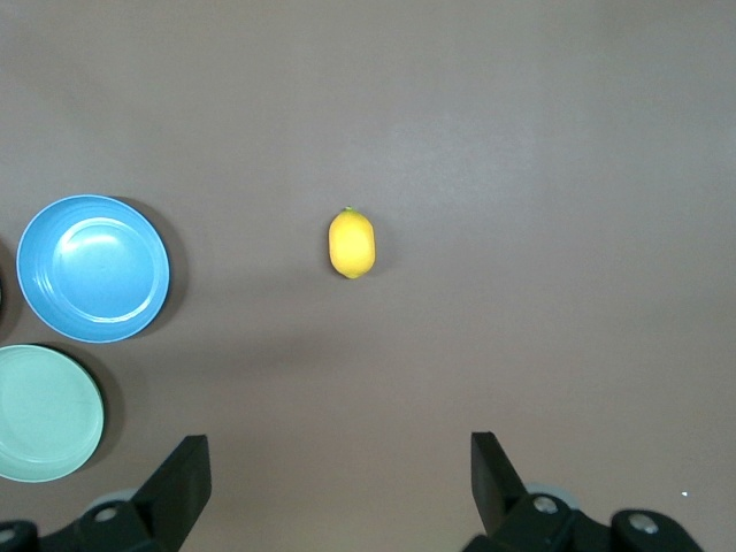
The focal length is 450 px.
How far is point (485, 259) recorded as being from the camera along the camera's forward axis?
0.62 metres

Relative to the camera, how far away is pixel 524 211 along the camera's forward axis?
2.015ft

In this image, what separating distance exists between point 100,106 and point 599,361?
78.0 cm

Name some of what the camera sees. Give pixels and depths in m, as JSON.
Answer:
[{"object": "blue plate", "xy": [93, 268], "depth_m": 0.607}]

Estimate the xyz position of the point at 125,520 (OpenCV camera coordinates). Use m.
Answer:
(-0.056, 0.056, 0.101)

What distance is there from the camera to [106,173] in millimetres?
600

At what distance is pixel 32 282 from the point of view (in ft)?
1.94

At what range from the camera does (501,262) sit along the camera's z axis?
2.044 feet

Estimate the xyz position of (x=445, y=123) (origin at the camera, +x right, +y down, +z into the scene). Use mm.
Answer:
(101, -208, 598)

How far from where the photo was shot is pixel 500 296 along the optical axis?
24.76 inches

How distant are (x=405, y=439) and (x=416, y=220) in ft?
1.05

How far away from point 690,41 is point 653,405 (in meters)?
0.51

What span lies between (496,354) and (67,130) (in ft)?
2.19

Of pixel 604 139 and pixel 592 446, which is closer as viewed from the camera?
pixel 604 139

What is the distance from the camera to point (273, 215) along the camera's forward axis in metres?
0.61

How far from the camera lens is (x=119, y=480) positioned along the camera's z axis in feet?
2.15

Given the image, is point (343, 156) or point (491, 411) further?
point (491, 411)
